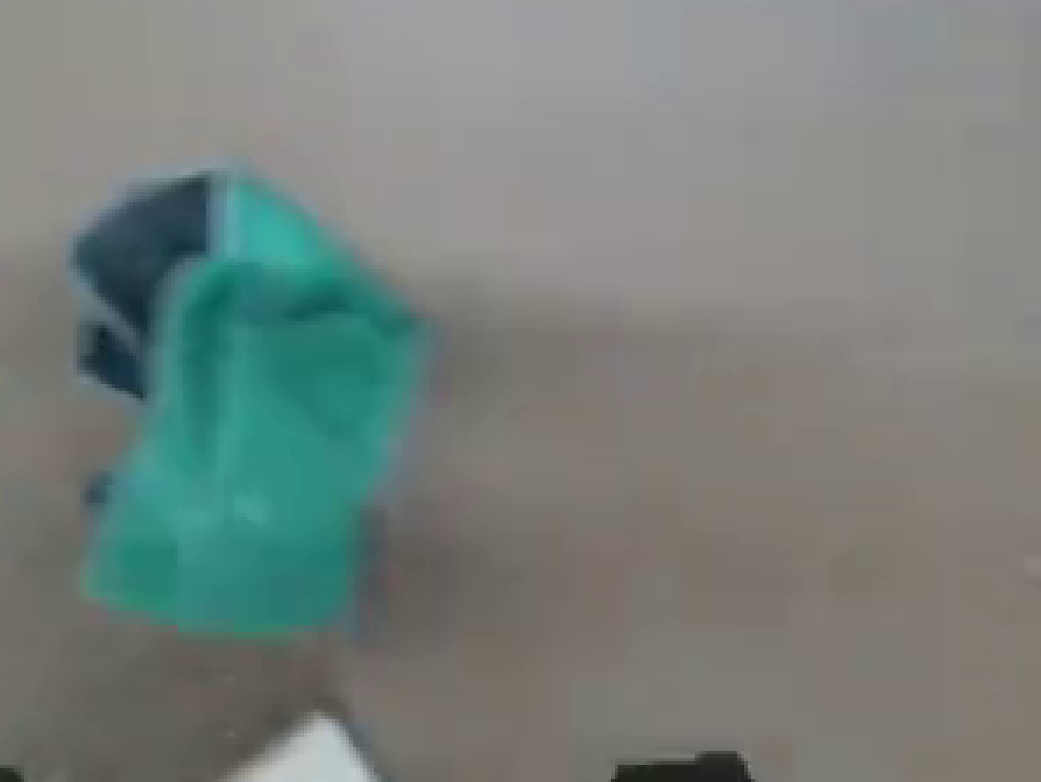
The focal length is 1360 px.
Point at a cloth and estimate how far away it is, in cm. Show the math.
Pixel: (239, 427)
Opposite edges: (242, 174), (262, 635)
Size in pixels = sqrt((262 - 242)^2 + (635 - 174)^2) = 461 px
True size ≈ 13.6 cm
Distance = focal length * true size / size in pixels = 1360 * 13.6 / 461 = 40.1 cm
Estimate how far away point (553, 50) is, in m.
0.393
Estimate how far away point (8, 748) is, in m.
0.447
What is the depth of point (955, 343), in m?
0.406
